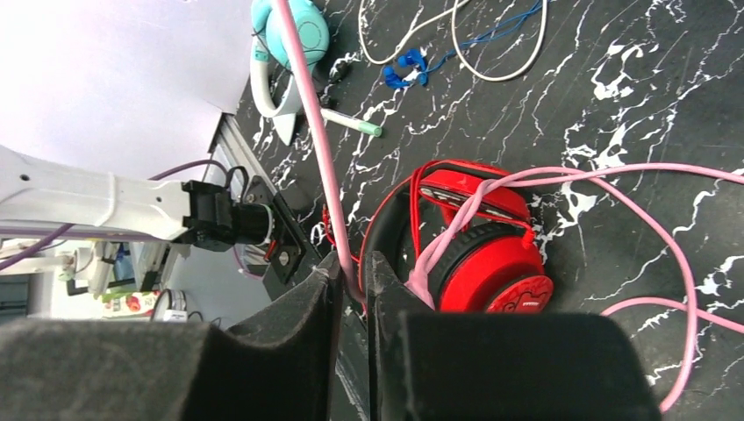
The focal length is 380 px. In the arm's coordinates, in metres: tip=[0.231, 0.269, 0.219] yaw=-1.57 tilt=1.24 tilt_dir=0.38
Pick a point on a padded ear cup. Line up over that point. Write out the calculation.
Padded ear cup: pixel (479, 234)
Where the gripper would land: (524, 270)
Gap right in the picture ≈ -0.022 m
Gap up in the picture ≈ 0.025 m
Picture right, in the arm's axes = (cos(yaw), sin(yaw)) = (cos(-1.57), sin(-1.57)) = (0.001, -1.000)
Picture up, in the arm's axes = (-sin(yaw), cos(yaw)) = (1.000, 0.001)
Move = gap right · picture right + gap up · picture up = -0.022 · (0.001, -1.000) + 0.025 · (1.000, 0.001) = (0.025, 0.022) m
Goal = tip + move = (0.231, 0.269) + (0.025, 0.022) = (0.256, 0.291) m
Length of the move = √(0.025² + 0.022²) = 0.033 m
Already lined up (within 0.02 m)? 0.033 ≥ 0.02, so no
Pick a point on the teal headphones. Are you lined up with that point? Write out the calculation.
Teal headphones: pixel (311, 24)
Where the gripper would land: (524, 270)
Gap right in the picture ≈ -0.249 m
Gap up in the picture ≈ 0.323 m
Picture right, in the arm's axes = (cos(yaw), sin(yaw)) = (cos(-1.57), sin(-1.57)) = (0.001, -1.000)
Picture up, in the arm's axes = (-sin(yaw), cos(yaw)) = (1.000, 0.001)
Move = gap right · picture right + gap up · picture up = -0.249 · (0.001, -1.000) + 0.323 · (1.000, 0.001) = (0.323, 0.249) m
Goal = tip + move = (0.231, 0.269) + (0.323, 0.249) = (0.554, 0.518) m
Length of the move = √(0.323² + 0.249²) = 0.408 m
Lined up (within 0.02 m)? 0.408 ≥ 0.02, so no
